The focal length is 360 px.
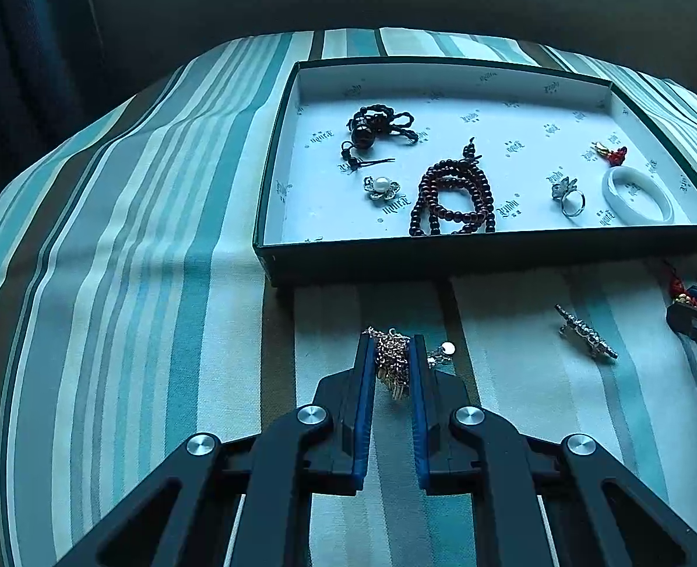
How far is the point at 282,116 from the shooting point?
0.227 metres

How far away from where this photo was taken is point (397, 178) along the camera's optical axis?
22.6 centimetres

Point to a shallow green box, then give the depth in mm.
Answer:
(486, 255), 167 mm

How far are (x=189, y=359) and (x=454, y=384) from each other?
0.441 ft

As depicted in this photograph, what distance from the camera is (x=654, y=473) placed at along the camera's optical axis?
0.112 metres

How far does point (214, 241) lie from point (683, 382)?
0.297 metres

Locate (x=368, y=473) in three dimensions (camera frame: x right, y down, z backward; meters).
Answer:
(0.006, 0.080, -0.136)

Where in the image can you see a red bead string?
(454, 199)

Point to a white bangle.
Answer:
(637, 193)

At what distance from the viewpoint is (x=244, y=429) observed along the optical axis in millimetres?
149

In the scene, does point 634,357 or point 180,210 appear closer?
point 634,357

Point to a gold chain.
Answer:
(393,363)

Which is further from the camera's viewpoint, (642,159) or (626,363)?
(642,159)

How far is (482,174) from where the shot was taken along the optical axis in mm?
199

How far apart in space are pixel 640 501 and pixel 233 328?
0.177 meters

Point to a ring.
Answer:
[570,196]

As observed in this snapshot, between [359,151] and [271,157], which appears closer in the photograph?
[271,157]

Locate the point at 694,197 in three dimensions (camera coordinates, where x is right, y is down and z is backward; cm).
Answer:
(28.4, -6.7, -18.5)

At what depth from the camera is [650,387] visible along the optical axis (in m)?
0.137

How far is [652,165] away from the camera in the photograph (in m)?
0.229

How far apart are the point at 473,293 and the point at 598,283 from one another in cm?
8.2

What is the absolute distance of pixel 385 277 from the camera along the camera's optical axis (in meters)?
0.182
